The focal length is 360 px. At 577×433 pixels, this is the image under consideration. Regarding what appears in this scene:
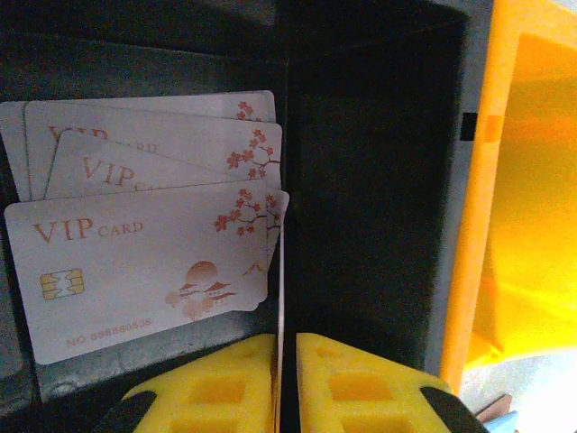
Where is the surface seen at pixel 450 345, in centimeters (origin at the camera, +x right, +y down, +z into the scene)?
(5.0, 3.8, 10.6)

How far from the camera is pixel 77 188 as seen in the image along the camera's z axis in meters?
0.109

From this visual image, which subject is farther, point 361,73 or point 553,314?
point 553,314

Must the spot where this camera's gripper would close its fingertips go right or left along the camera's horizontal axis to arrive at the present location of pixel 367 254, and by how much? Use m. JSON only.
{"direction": "right", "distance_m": 0.027}

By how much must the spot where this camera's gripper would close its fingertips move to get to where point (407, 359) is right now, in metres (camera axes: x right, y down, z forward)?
(0.037, 0.008, 0.014)

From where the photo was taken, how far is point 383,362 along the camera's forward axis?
7.2 centimetres

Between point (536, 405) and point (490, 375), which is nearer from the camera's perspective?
point (490, 375)

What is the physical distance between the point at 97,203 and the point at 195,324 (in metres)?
0.062

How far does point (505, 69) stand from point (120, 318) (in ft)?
0.462

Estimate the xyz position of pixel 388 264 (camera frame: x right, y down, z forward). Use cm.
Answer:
(3.2, 1.5, 11.0)

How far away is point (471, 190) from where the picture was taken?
95mm

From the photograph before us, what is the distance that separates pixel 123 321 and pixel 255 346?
0.068 meters

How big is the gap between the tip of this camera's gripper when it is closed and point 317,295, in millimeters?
52

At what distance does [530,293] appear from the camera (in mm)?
188

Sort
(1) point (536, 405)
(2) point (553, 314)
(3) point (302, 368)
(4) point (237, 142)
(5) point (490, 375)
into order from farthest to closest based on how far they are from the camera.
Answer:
(1) point (536, 405), (5) point (490, 375), (2) point (553, 314), (4) point (237, 142), (3) point (302, 368)

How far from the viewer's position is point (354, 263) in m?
0.123

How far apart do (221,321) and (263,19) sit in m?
0.114

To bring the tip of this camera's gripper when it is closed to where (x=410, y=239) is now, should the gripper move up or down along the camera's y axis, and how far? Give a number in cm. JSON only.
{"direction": "up", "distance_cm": 2.9}

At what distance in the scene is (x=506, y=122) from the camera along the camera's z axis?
18.5cm

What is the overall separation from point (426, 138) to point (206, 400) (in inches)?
3.19

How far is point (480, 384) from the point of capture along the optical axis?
31.4 centimetres

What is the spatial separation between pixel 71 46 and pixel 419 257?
0.384ft

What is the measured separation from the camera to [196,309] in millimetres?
140

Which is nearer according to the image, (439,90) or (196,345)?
(439,90)

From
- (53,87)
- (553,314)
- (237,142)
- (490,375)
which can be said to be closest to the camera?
(53,87)

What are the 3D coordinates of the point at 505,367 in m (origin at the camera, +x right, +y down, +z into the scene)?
(0.213, 0.144, 0.336)

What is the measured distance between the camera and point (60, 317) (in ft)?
0.376
